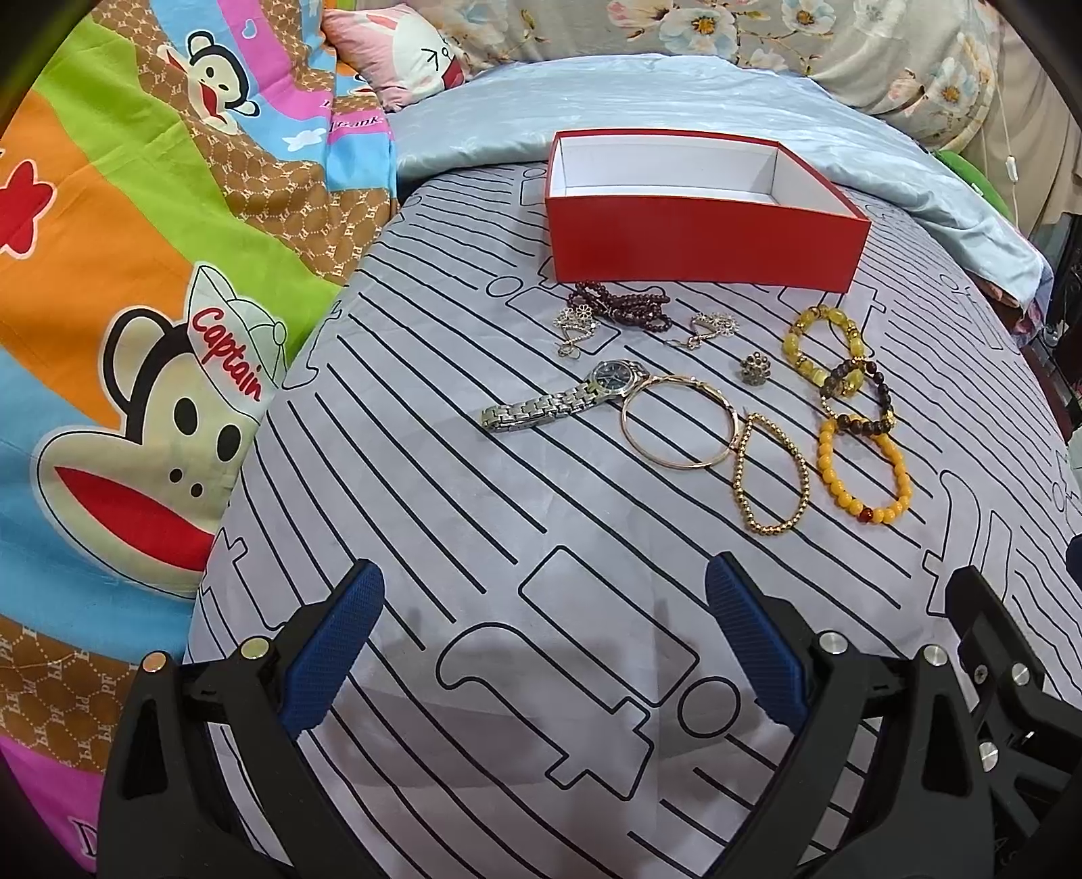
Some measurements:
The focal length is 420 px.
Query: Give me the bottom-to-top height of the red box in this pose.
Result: In this pose, the height of the red box is 67 millimetres.
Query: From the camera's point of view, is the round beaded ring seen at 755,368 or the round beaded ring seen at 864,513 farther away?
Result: Between the round beaded ring seen at 864,513 and the round beaded ring seen at 755,368, the more distant from the lens is the round beaded ring seen at 755,368.
